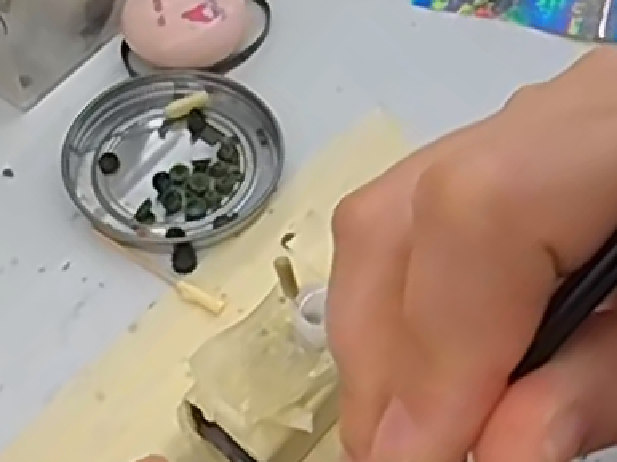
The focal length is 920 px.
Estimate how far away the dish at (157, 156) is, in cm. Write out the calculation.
Endpoints: (60, 157), (285, 157)
True size ≈ 8.3 cm
Apparent size = 285 − 60 = 225 px
Distance = focal length × true size ÷ apparent size = 920 × 8.3 ÷ 225 = 33.9 cm
